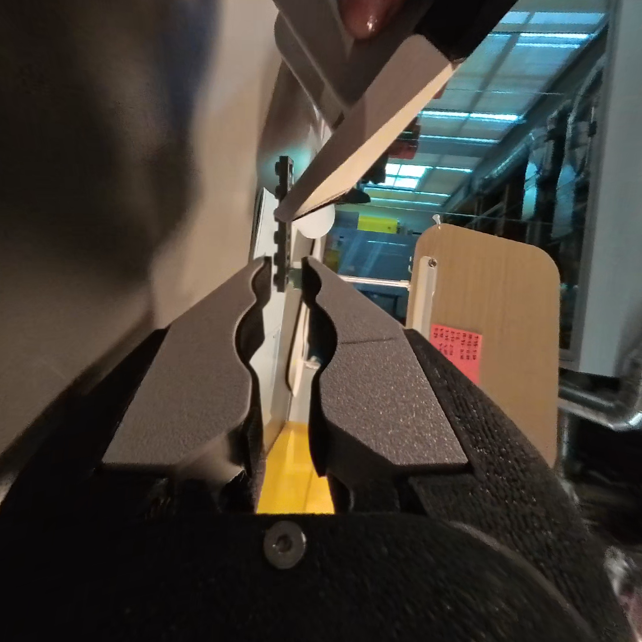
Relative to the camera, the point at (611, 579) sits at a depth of 2642 millimeters.
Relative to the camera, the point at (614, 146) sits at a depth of 2754 millimeters.
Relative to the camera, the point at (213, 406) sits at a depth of 74 millimeters.
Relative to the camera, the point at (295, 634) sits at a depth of 45 millimeters.
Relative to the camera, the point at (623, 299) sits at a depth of 2764 millimeters.
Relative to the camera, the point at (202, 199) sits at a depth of 131 millimeters.
